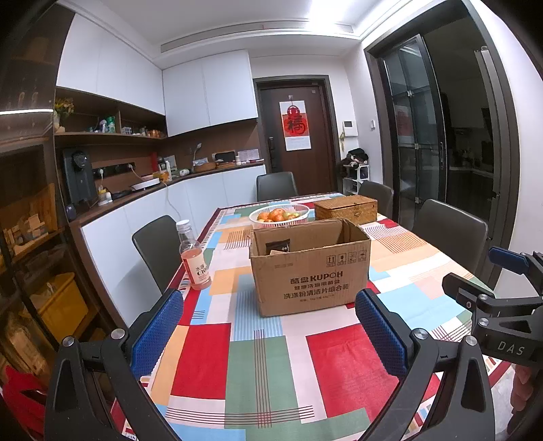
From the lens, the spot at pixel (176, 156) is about 7ft away.
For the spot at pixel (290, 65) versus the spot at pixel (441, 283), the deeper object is the spot at pixel (290, 65).
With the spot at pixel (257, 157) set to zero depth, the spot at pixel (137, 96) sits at -4ft.
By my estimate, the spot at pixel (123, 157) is 5ft from the camera.
